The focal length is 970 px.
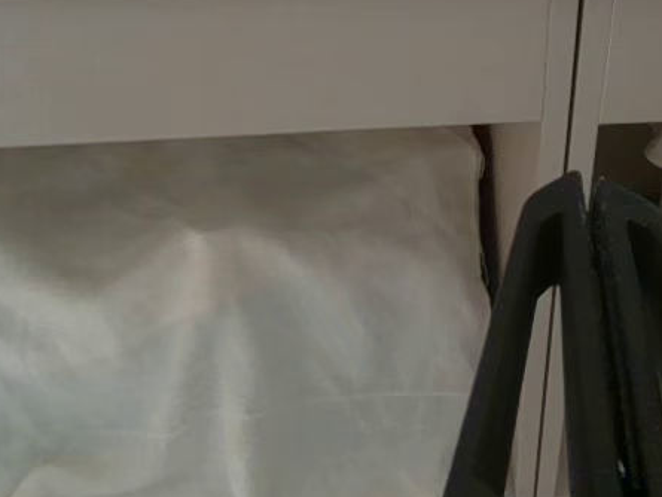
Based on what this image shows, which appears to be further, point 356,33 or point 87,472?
point 87,472

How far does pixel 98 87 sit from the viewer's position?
524mm

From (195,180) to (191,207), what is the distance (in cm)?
2.9

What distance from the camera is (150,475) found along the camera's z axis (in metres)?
0.807

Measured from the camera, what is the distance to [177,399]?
0.783 meters

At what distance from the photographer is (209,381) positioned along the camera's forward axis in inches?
30.47

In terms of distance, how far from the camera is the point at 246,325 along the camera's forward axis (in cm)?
76.0

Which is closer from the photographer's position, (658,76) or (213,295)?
(658,76)

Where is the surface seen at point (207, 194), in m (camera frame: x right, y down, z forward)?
(-0.090, -0.042, 0.769)

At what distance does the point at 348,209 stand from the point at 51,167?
230mm

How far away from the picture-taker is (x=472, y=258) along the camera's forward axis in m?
0.793

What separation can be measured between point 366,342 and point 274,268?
9.9cm

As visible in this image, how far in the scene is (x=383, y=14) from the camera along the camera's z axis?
0.489 m

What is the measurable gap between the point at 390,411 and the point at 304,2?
1.357 feet

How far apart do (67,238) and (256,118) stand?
0.287 m

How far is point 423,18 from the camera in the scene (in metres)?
0.491

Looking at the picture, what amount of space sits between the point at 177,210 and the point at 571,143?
32.8 cm

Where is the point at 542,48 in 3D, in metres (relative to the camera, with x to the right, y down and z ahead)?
(0.113, -0.107, 0.504)

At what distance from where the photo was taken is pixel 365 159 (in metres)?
0.787

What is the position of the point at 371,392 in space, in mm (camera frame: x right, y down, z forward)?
(36, 118, 801)
